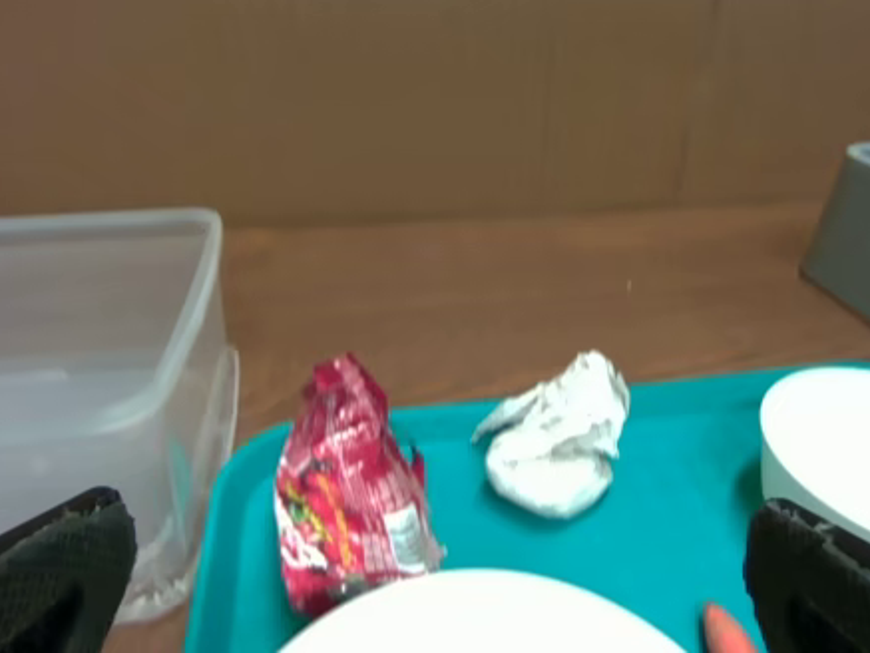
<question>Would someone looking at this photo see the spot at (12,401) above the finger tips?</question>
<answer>yes</answer>
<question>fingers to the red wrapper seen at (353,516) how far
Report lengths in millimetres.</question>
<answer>195 millimetres</answer>
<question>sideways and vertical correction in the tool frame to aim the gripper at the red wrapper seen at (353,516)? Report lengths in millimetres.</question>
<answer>left 38 millimetres and down 134 millimetres</answer>
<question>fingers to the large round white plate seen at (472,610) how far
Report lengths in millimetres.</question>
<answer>172 millimetres</answer>
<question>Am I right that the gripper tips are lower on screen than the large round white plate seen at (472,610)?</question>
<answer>no</answer>
